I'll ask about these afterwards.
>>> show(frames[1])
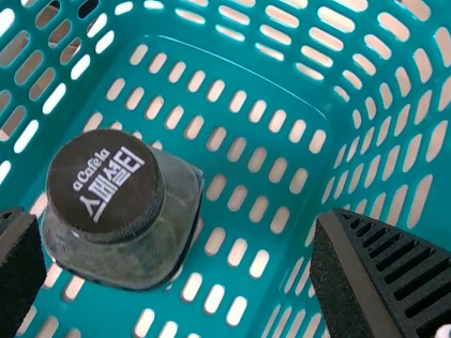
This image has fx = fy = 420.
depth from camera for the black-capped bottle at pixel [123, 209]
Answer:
Roughly 14.0 cm.
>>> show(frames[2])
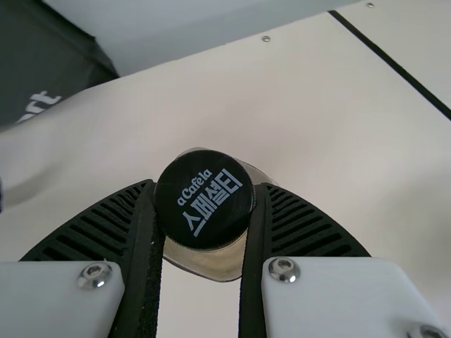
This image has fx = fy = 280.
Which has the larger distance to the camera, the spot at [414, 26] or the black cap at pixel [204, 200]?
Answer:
The spot at [414, 26].
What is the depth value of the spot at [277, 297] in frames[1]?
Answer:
Roughly 27.2 cm.
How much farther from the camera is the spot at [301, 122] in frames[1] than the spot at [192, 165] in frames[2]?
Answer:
23.4 cm.
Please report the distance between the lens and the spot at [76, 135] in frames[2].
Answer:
Roughly 36.4 cm.
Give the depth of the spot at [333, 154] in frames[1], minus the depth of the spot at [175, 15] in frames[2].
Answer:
-25.5 cm.
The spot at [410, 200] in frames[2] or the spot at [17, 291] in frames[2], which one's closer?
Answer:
The spot at [17, 291] in frames[2].
